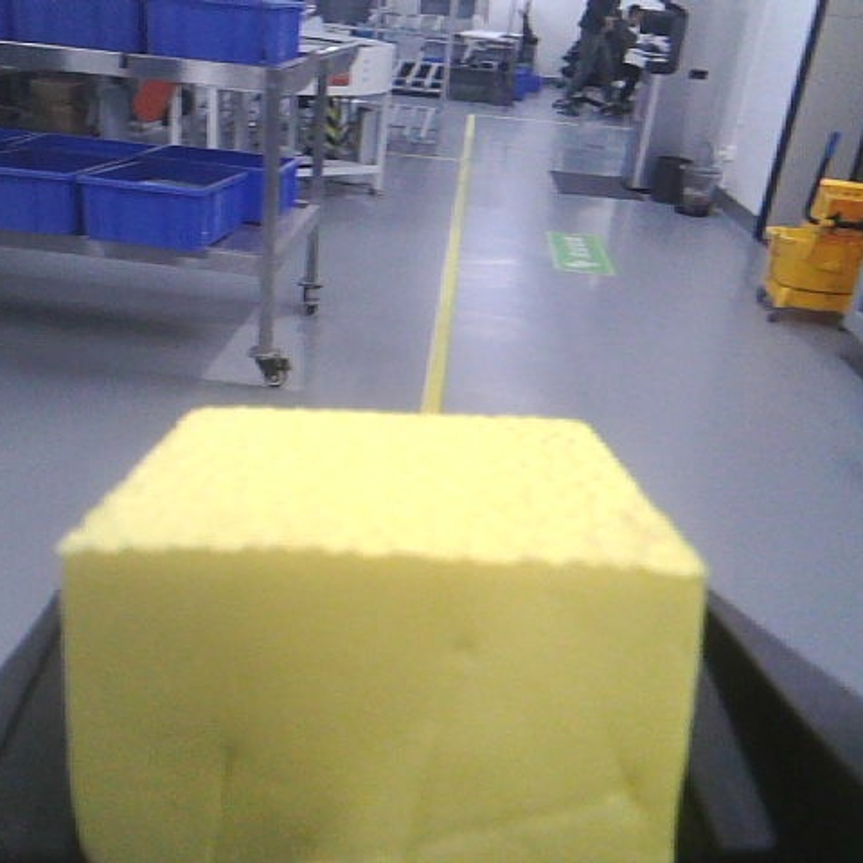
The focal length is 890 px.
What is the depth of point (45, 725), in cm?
8.3
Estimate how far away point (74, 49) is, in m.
2.316
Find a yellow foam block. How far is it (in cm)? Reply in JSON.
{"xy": [389, 631], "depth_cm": 7.2}
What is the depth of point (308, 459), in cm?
8.8
